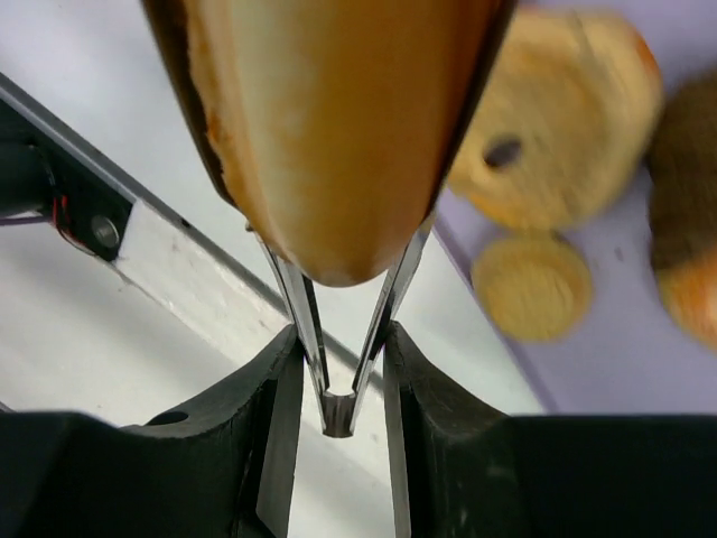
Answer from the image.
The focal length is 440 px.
Planning a pinch grasp on the bread near [531, 280]: how wide is it?
A. 63mm B. 32mm
A
